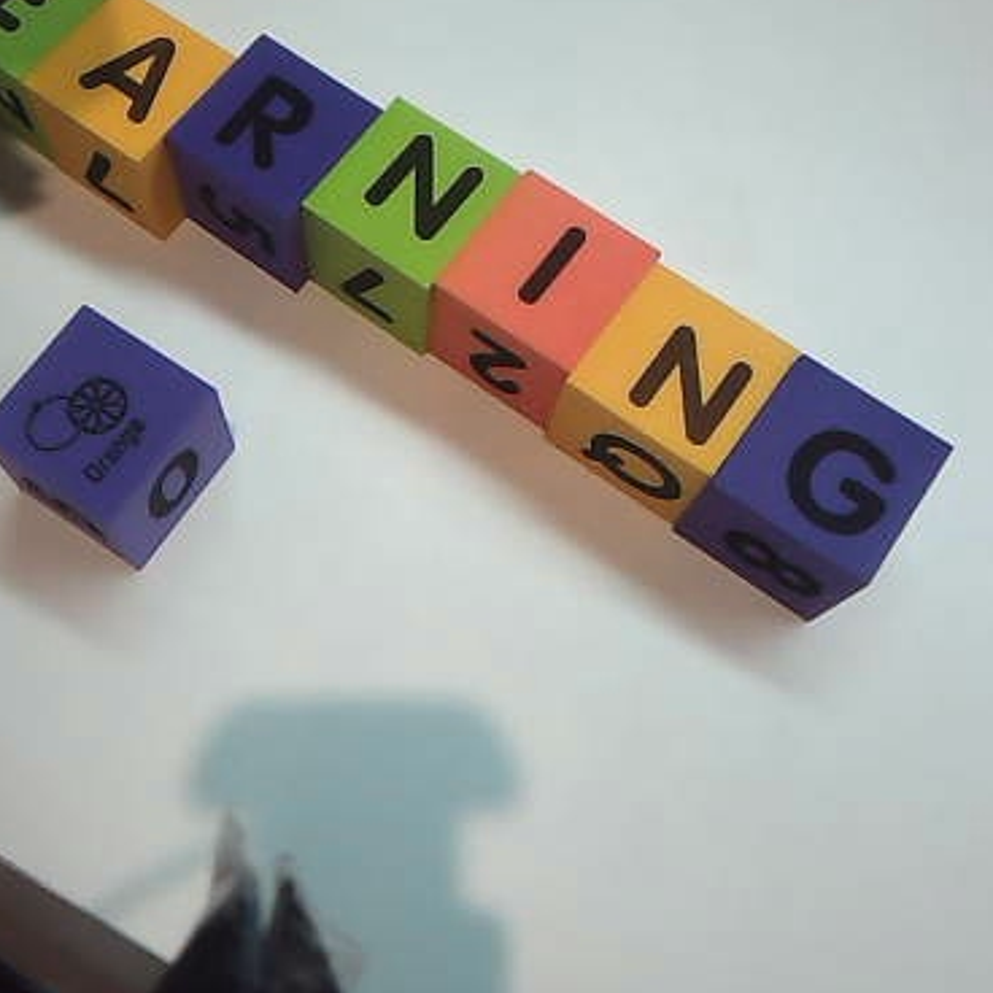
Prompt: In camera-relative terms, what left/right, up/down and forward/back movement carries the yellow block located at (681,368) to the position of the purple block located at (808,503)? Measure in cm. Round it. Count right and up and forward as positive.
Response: [3, -4, -2]

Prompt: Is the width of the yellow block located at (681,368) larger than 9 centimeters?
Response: No

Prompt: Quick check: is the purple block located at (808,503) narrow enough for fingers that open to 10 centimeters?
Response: Yes

